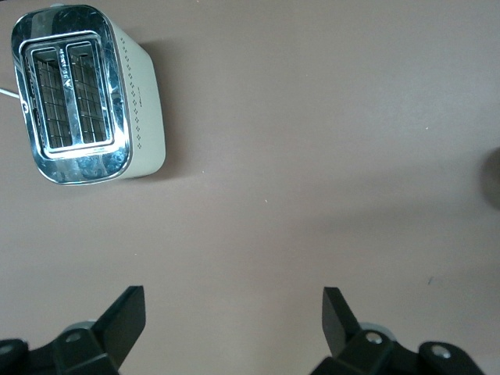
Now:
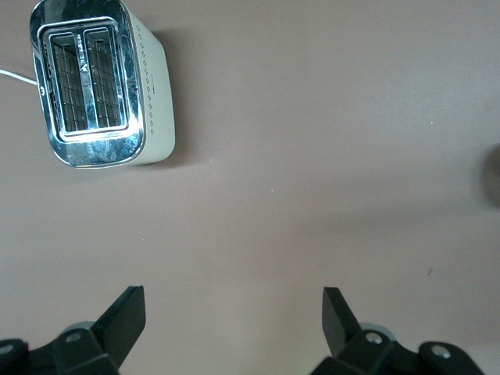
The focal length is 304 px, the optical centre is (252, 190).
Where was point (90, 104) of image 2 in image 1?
[74, 119]
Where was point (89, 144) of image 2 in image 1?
[74, 161]
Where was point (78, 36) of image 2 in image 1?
[61, 51]
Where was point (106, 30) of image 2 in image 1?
[89, 43]
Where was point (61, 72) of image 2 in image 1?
[45, 87]
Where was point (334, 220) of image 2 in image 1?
[330, 230]
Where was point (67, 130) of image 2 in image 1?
[52, 146]
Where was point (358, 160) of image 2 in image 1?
[353, 168]
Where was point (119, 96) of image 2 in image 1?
[104, 111]
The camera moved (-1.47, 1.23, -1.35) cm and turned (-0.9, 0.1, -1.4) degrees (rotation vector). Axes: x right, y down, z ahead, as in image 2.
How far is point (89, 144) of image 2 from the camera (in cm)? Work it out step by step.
Same point in image 1: (74, 161)
Lens distortion: small
Without the rotation = (74, 161) rotated by (0.9, -0.1, 1.4) degrees = (74, 152)
Disparity in x = 74 - 89 = -15 px
Pixels from centre = 74 - 252 = -178 px
Depth = (focal length * move right - pixels from centre * move ahead) / disparity = (304 * (-1.47) - (-178) * (-1.35)) / (-15) = (-446.88 - 240.3) / (-15) = -687.18 / (-15) = 45.8 cm
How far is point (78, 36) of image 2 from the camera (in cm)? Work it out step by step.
Same point in image 1: (61, 51)
Lens distortion: small
Without the rotation = (61, 51) rotated by (0.9, -0.1, 1.4) degrees = (62, 40)
Disparity in x = 62 - 78 = -16 px
Pixels from centre = 62 - 252 = -190 px
Depth = (focal length * move right - pixels from centre * move ahead) / disparity = (304 * (-1.47) - (-190) * (-1.35)) / (-16) = (-446.88 - 256.5) / (-16) = -703.38 / (-16) = 44.0 cm
